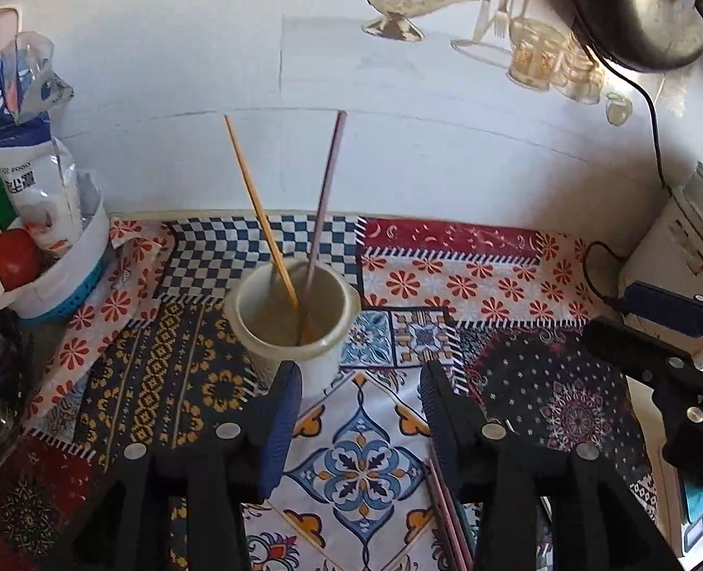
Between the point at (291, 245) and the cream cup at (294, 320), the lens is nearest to the cream cup at (294, 320).
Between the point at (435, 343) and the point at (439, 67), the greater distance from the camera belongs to the point at (435, 343).
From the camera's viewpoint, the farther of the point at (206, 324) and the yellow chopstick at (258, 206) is the point at (206, 324).
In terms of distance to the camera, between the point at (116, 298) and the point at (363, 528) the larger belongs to the point at (116, 298).
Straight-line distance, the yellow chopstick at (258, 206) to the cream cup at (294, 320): 9.6cm.
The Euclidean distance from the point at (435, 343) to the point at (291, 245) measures 20.5cm.
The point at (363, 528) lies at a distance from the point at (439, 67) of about 41.2cm.
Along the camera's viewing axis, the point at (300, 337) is 26.3cm out.
